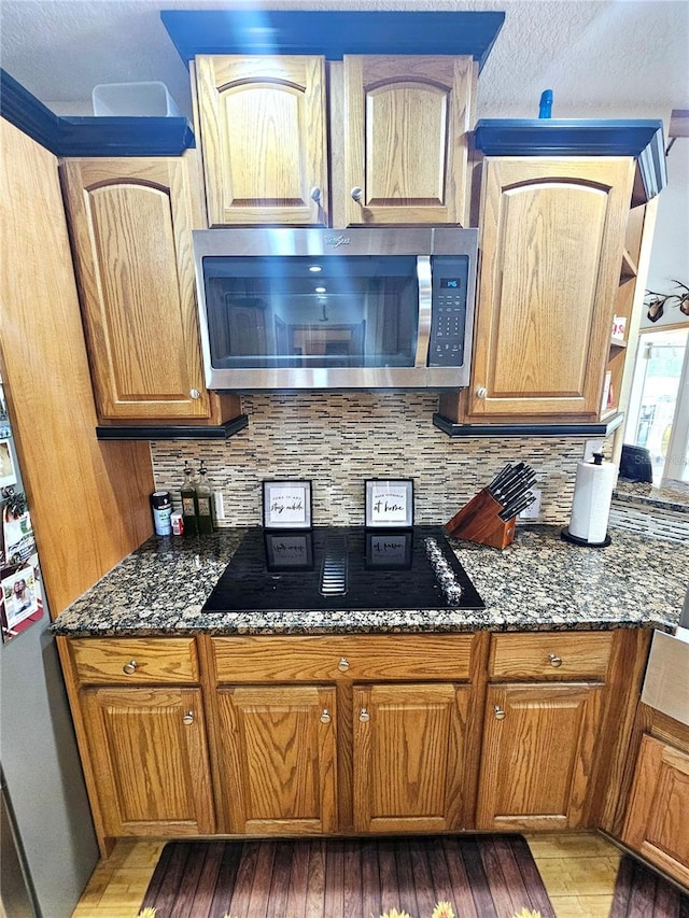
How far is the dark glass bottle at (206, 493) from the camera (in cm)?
168.9
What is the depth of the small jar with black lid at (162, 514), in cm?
164.8
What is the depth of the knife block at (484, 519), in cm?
155.4
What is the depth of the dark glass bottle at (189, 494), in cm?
168.1
